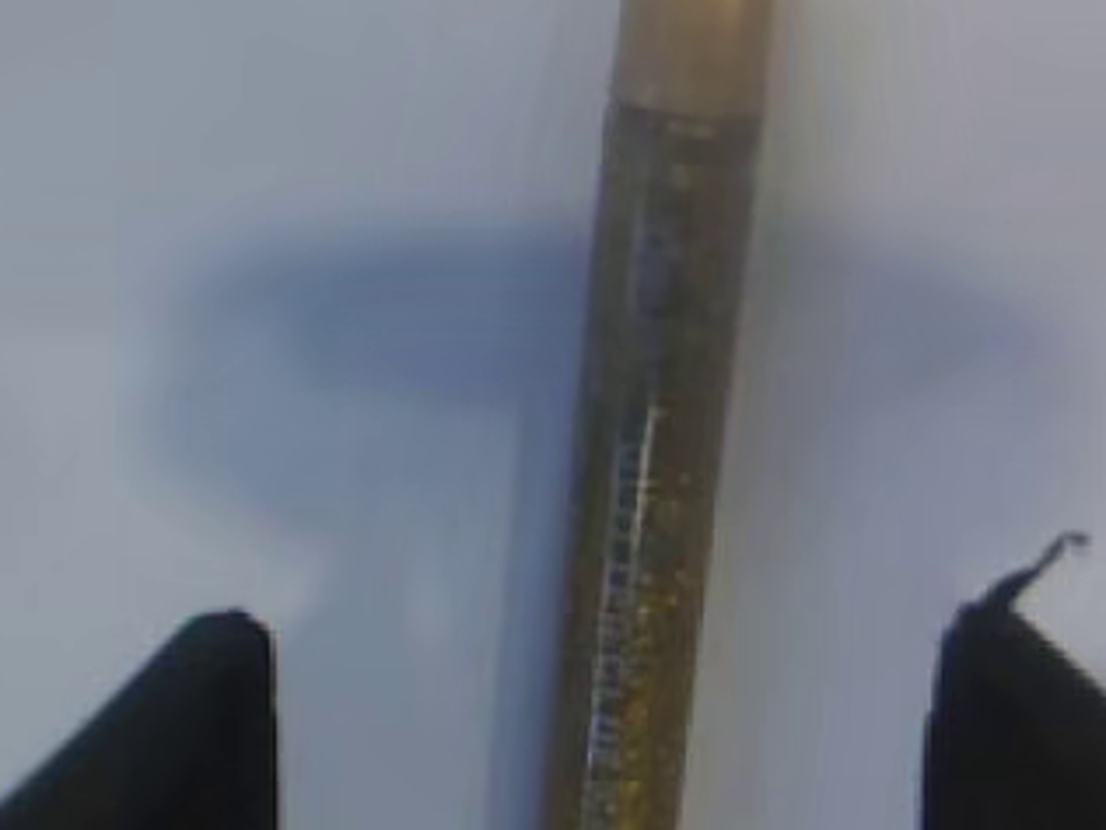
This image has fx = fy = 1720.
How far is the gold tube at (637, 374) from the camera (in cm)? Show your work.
Actual span ~ 1.3 cm
Edges: (581, 368), (727, 385)
Apparent span = sqrt((727 - 581)**2 + (385 - 368)**2) = 147 px
Depth = focal length * actual span / apparent span = 1720 * 1.3 / 147 = 15.2 cm
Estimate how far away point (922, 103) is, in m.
0.155
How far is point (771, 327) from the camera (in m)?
0.163
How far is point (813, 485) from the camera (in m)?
0.167
